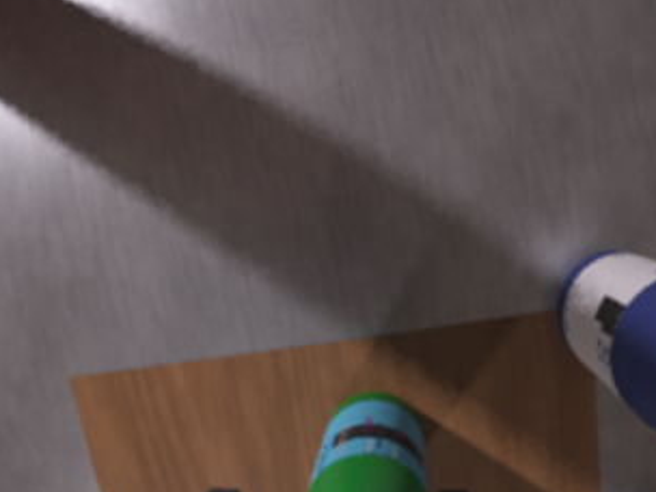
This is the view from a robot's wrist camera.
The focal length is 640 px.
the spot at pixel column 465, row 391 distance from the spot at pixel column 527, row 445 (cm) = 4.5
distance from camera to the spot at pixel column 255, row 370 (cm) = 32.1
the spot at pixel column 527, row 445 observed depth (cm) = 30.9
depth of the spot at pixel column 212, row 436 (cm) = 32.7
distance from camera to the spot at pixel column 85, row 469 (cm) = 33.9
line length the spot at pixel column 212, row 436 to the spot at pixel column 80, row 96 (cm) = 19.4
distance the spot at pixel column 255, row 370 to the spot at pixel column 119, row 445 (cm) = 9.4
